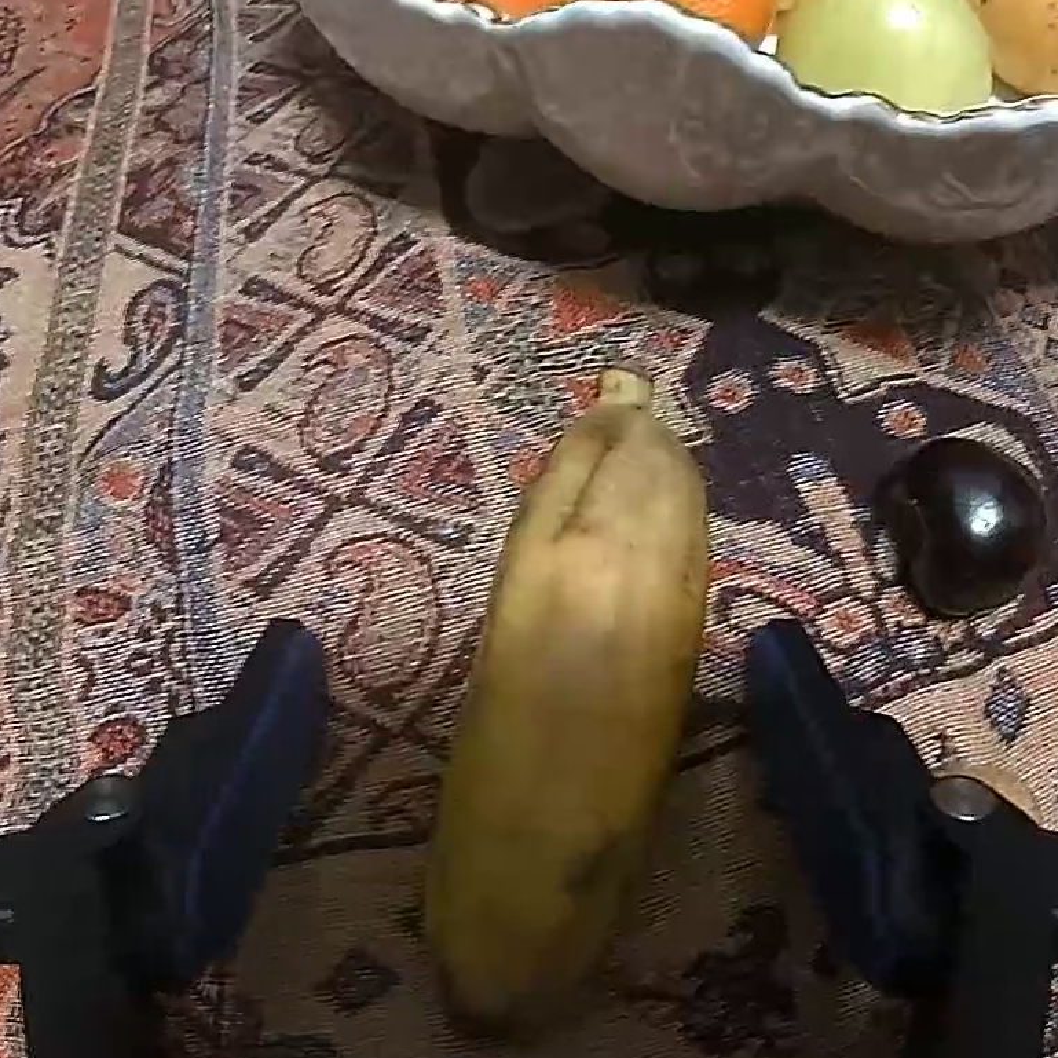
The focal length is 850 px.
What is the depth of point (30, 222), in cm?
18.1
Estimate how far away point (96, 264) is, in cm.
17.2
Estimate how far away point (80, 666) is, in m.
0.121
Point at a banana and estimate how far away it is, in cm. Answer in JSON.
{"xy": [578, 709], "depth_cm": 9.7}
